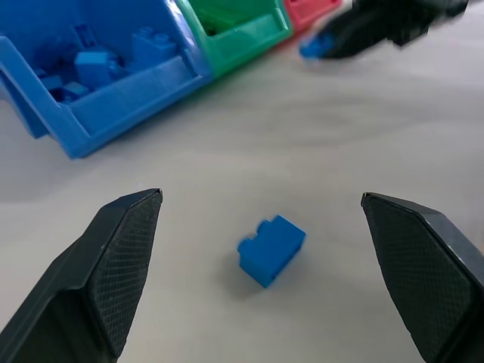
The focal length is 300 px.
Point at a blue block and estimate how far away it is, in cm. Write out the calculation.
Pixel: (266, 253)
Edge pixels: (247, 273), (289, 222)
Apparent size = √((289 - 247)² + (273 - 222)²) = 66 px
Real size ≈ 3.4 cm
Depth = focal length × real size / apparent size = 300 × 3.4 / 66 = 15.5 cm
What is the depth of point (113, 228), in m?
0.069
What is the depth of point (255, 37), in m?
0.266
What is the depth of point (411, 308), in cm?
7.4
